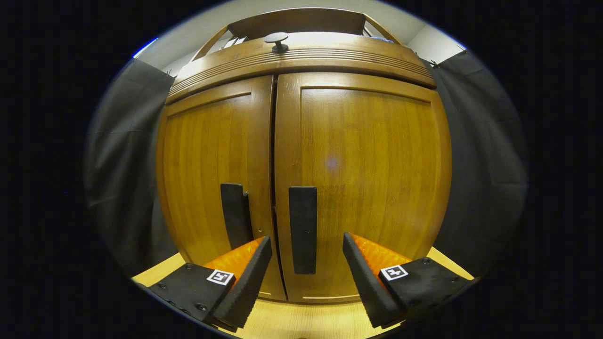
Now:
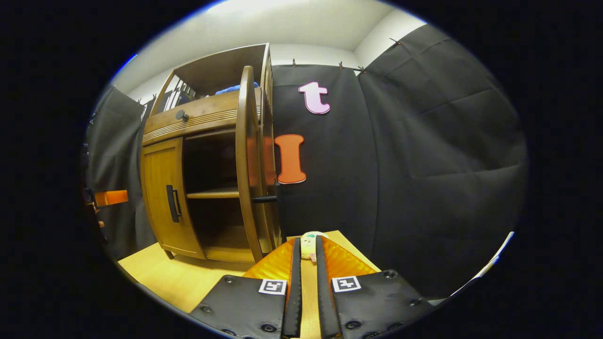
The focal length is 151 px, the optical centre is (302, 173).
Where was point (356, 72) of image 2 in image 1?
[431, 65]
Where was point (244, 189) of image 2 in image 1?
moved
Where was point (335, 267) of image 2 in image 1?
on the gripper
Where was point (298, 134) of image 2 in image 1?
hidden
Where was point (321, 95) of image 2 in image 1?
hidden
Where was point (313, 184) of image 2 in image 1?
hidden
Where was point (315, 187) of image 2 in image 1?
hidden
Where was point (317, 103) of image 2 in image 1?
hidden
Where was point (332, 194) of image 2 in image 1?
hidden
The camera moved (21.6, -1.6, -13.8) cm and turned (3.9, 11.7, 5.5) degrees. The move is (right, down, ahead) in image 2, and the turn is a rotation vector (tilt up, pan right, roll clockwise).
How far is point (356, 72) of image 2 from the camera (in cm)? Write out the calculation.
In image 1: (431, 65)
Lens distortion: too large to triangulate
Depth by eye: about 64.4 cm
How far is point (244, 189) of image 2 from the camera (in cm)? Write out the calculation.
In image 1: it moved, so can't triangulate
Depth by eye: about 16.6 cm
